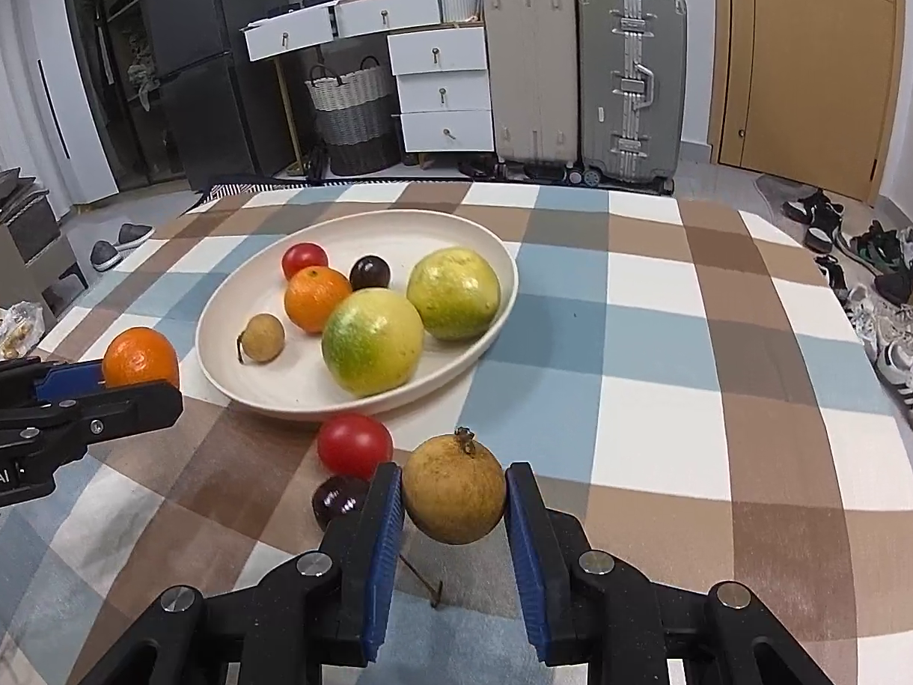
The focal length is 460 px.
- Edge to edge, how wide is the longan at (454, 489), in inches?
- Probably around 1.0 in.
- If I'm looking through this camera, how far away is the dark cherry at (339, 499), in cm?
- Close to 16.6 cm.
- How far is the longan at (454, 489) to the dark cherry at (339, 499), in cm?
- About 7.7 cm, straight-line.
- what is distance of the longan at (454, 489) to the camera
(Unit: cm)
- The camera is 10.6 cm from the longan at (454, 489).
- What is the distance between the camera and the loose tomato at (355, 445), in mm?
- Roughly 180 mm from the viewpoint.
